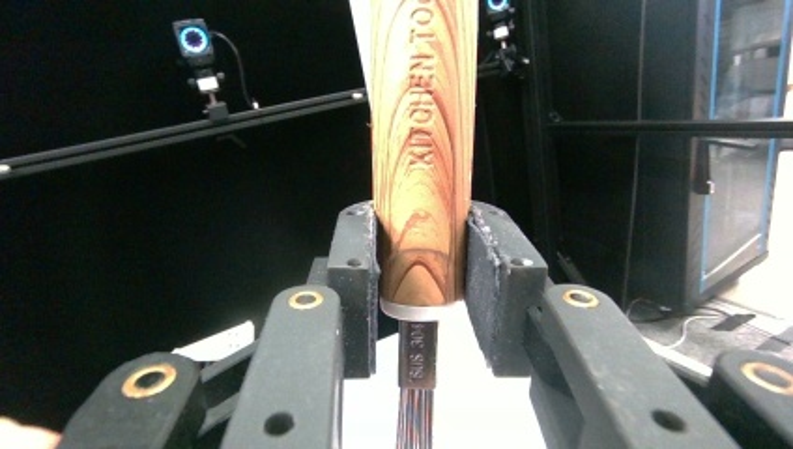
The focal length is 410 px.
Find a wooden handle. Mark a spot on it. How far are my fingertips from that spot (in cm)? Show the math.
Where the fingertips would meet: at (427, 255), depth ≈ 11.2 cm
Wooden handle: at (421, 28), depth ≈ 9.1 cm
Forward = object depth − fingertip depth = 9.1 − 11.2 = -2.1 cm
Right of the fingertips ≈ -0.3 cm
Down from the fingertips ≈ -5.2 cm
Straight-line distance = √(forward² + right² + down²) = √((-2.1)² + (-0.3)² + (-5.2)²) = 5.6 cm
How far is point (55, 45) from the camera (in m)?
0.835
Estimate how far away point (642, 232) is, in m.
1.438
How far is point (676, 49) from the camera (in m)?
1.161
